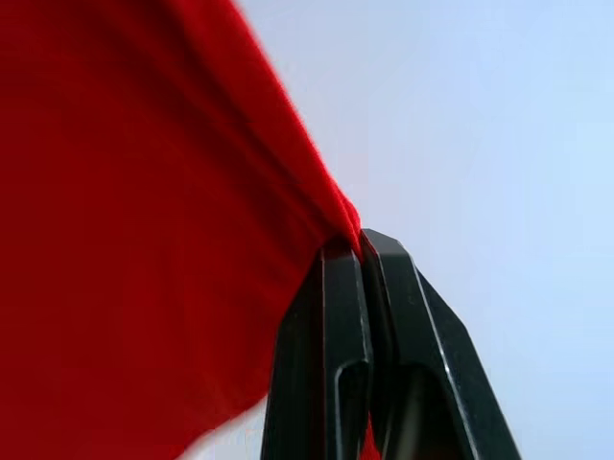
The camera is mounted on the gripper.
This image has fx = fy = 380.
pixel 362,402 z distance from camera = 62 mm.
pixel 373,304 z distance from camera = 69 mm.
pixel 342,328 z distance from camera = 62 mm.
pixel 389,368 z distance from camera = 61 mm.
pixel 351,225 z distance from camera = 76 mm.
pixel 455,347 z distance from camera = 62 mm.
